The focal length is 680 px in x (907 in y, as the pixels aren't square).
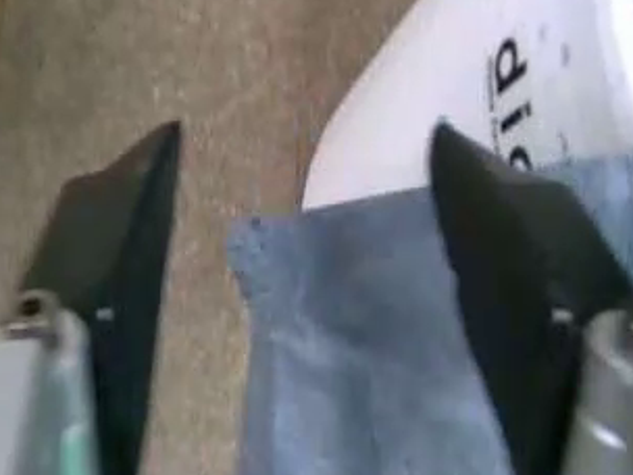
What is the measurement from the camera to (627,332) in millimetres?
92

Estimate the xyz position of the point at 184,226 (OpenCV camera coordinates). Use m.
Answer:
(-0.073, -0.005, 0.369)

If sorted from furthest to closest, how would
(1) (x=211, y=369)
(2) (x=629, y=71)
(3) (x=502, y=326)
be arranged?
(1) (x=211, y=369) → (2) (x=629, y=71) → (3) (x=502, y=326)

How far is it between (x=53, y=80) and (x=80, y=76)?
0.048 feet

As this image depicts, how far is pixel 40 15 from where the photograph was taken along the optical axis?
352 millimetres

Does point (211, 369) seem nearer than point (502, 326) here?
No

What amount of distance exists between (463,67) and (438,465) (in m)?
0.104

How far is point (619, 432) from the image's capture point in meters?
0.092

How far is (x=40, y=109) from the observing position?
1.133 ft

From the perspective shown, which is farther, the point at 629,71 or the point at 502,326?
the point at 629,71

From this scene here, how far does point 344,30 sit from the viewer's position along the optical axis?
429 mm

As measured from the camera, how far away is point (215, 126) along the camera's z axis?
15.14 inches

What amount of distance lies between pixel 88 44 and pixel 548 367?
0.321 m

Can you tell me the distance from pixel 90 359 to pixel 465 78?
0.517ft

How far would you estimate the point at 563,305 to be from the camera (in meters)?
0.096

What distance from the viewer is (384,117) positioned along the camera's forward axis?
288 millimetres

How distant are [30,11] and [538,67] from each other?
27.9 cm

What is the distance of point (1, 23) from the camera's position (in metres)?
0.339

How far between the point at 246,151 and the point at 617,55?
26.0 centimetres

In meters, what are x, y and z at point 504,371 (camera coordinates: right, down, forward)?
(0.030, 0.016, 0.113)

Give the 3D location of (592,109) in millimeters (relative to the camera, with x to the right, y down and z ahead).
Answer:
(64, -23, 161)

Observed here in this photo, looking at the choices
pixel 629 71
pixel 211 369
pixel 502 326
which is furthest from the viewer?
pixel 211 369
